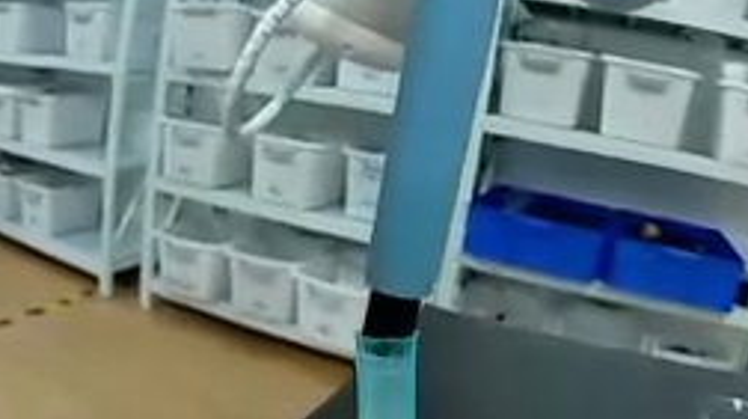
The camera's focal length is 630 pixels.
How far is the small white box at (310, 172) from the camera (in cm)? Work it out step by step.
Real size ≈ 31.3 cm
Edges: (253, 172), (342, 172)
Size in pixels = 342 - 253 = 89 px
Depth = focal length · real size / size in pixels = 630 · 31.3 / 89 = 221.6 cm
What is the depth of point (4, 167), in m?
2.846
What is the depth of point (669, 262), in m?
1.636
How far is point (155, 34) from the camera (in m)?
2.461
